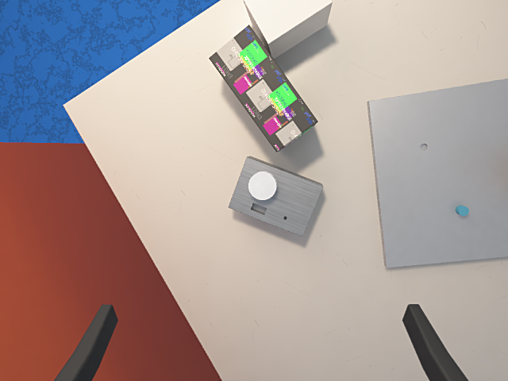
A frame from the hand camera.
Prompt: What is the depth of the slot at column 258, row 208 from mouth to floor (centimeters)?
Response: 0.9

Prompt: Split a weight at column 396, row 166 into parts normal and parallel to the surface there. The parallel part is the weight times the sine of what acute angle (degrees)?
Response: 0

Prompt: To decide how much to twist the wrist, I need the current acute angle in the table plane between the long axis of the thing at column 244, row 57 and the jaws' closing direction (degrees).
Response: 54

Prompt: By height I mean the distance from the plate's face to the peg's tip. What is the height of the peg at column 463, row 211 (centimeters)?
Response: 0.8

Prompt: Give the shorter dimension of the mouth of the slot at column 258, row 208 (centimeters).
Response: 0.9

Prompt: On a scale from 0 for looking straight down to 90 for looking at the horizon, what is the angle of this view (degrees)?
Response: 10

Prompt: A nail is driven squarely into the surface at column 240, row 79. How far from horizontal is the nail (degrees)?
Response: 90

